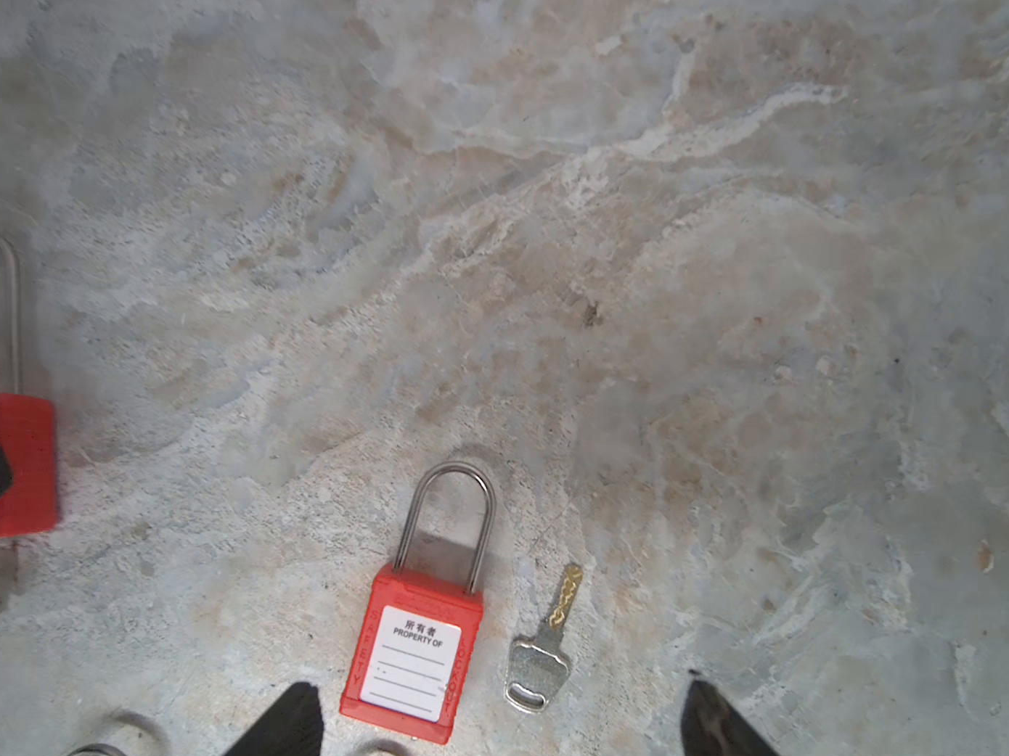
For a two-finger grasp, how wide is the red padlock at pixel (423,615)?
Looks like 0.038 meters.
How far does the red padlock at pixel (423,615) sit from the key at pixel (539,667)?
0.052 meters
